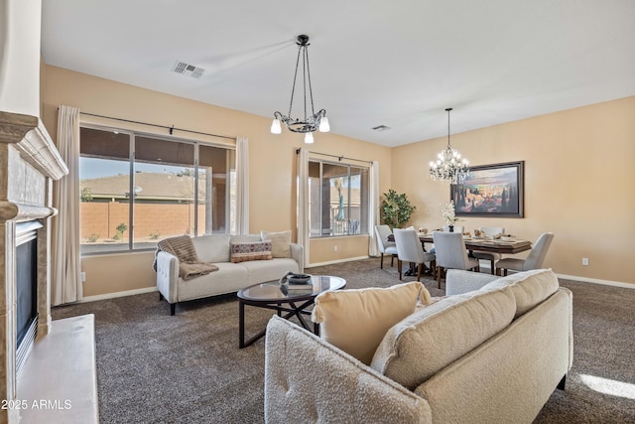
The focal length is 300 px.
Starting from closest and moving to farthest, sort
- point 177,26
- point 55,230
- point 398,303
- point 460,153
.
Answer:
point 398,303
point 177,26
point 55,230
point 460,153

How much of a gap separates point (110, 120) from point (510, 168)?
648 cm

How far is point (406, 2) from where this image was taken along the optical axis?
2.44 metres

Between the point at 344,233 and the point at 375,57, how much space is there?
4.18 metres

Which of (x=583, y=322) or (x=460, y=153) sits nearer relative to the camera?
(x=583, y=322)

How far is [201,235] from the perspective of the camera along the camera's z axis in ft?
14.7

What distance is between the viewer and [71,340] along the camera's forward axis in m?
2.27

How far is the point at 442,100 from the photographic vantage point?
14.9 feet

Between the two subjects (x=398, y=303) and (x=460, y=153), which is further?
(x=460, y=153)

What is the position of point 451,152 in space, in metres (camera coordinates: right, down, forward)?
(2.30, -1.02, 5.10)

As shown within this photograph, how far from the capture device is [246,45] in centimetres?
307

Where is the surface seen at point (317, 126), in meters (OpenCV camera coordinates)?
(0.01, -0.94, 3.29)

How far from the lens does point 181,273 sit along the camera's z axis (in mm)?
3293

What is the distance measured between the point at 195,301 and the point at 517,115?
5.89 metres

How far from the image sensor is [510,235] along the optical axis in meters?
5.05

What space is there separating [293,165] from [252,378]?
13.8 ft

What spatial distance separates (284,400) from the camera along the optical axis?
1181mm

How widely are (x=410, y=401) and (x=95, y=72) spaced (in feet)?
15.4

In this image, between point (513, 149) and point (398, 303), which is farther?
point (513, 149)

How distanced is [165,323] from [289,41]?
3.11m

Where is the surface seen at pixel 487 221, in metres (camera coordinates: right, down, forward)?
(3.35, 0.20, 5.86)

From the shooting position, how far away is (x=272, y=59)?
3.35 metres

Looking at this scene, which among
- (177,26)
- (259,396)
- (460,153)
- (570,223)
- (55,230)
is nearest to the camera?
(259,396)
